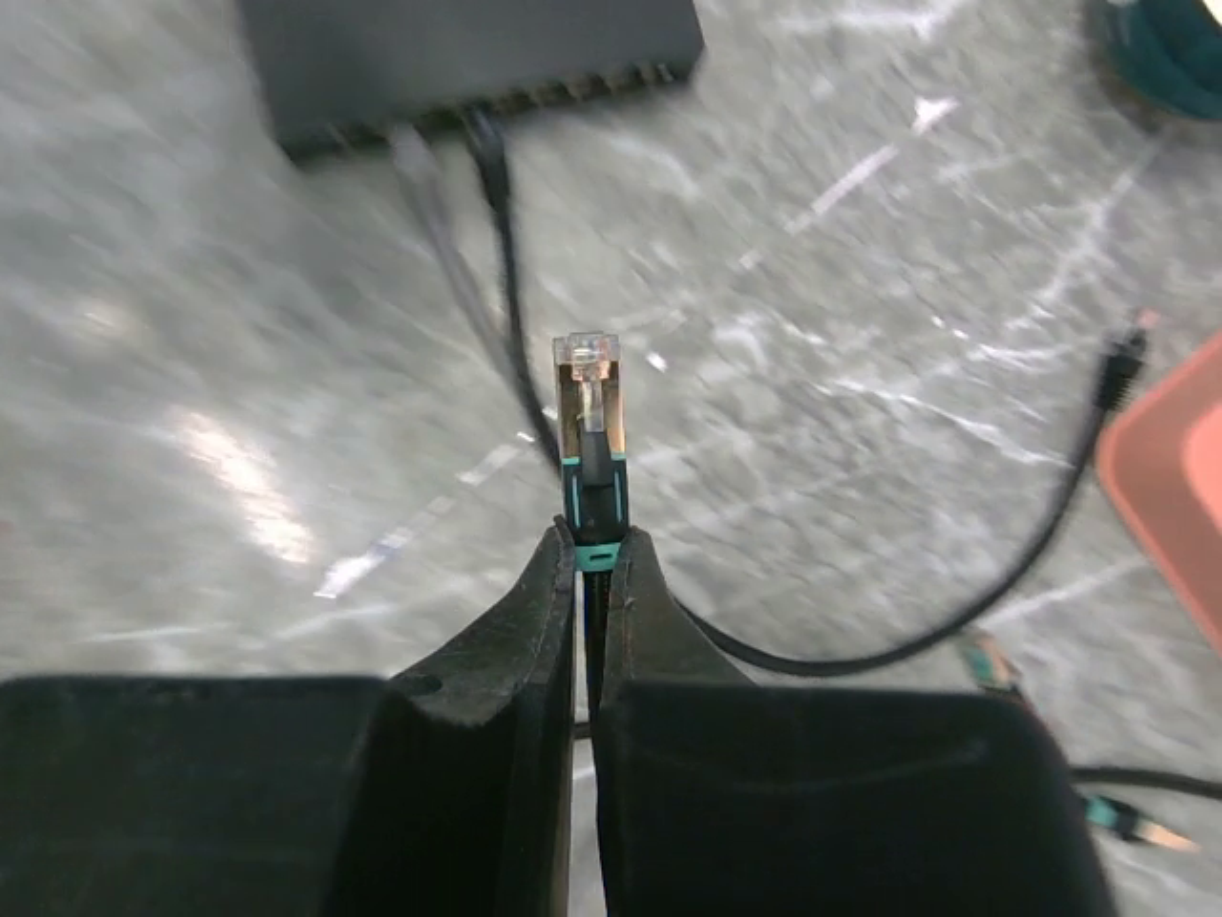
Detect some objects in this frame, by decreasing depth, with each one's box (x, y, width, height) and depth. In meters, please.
black audio cable: [391, 111, 831, 691], 0.305 m
pink plastic tray: [1096, 334, 126, 319], 0.295 m

